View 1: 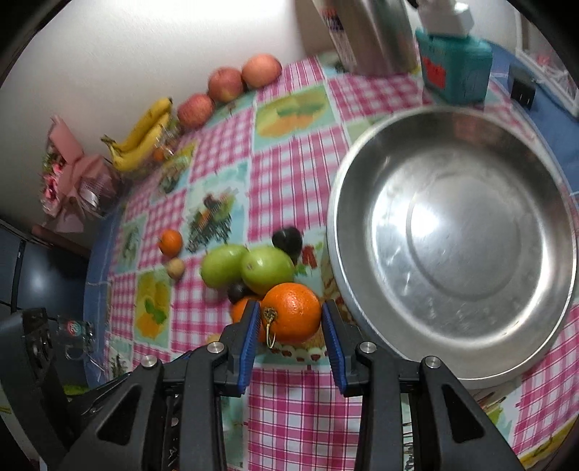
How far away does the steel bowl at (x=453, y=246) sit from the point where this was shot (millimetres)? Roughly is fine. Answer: 142
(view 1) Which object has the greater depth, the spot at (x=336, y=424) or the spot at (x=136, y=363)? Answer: spot at (x=136, y=363)
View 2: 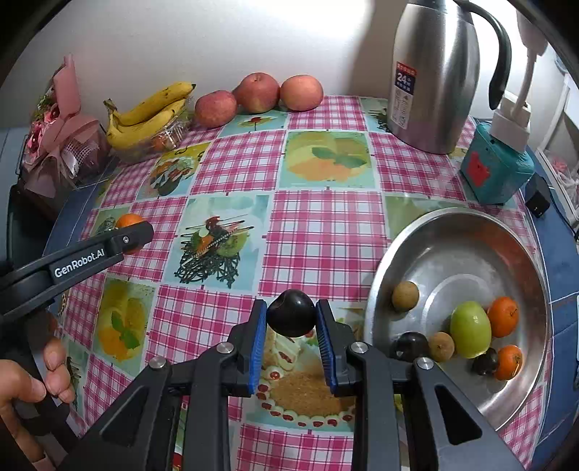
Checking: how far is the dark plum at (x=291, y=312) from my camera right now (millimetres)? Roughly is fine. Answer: 112
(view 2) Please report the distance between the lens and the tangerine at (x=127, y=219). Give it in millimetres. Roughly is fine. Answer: 146
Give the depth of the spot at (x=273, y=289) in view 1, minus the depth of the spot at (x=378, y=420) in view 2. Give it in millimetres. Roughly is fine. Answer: 80
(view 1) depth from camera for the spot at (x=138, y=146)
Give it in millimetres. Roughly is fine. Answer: 392
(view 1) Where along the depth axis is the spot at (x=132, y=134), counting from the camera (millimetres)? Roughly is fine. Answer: 362
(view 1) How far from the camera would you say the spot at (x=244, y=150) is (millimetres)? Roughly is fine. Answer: 281
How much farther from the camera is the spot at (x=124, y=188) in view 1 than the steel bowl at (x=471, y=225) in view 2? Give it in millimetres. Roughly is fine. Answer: 348
